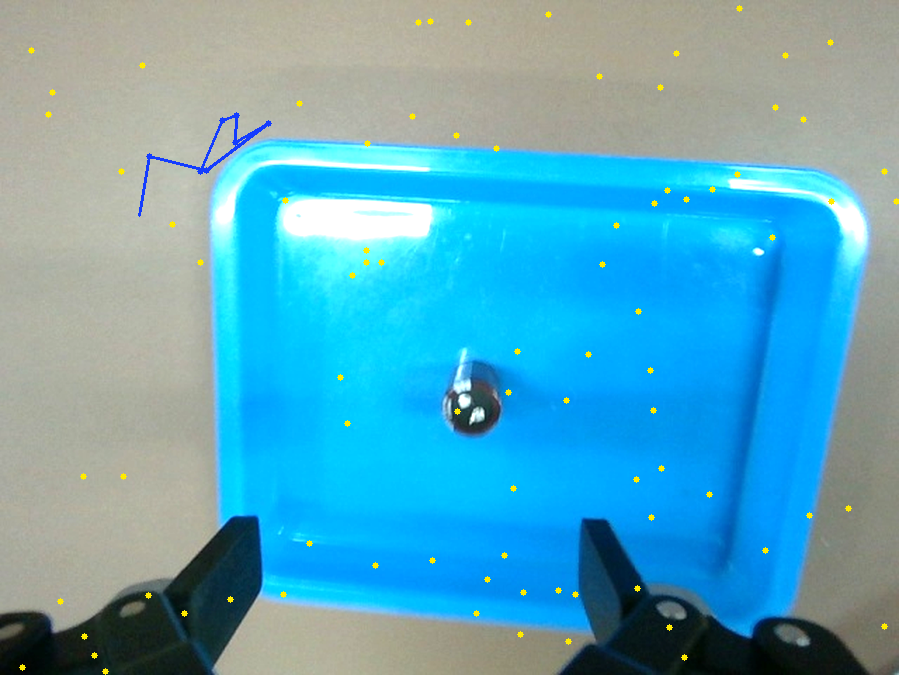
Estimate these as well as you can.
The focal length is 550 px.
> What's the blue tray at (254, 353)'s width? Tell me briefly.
About 33.4cm.
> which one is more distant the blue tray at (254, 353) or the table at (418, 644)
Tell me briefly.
Looks like the table.
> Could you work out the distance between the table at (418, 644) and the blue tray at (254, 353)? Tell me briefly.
Best guess: 21.9cm.
